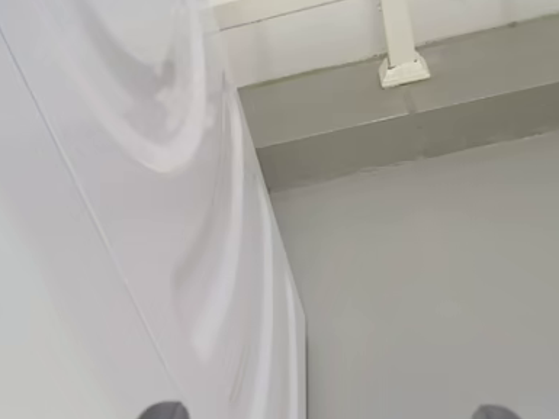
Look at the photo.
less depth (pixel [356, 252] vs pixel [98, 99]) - pixel [98, 99]
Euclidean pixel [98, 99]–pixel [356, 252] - 63.2 cm
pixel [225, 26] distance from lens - 116.6 cm
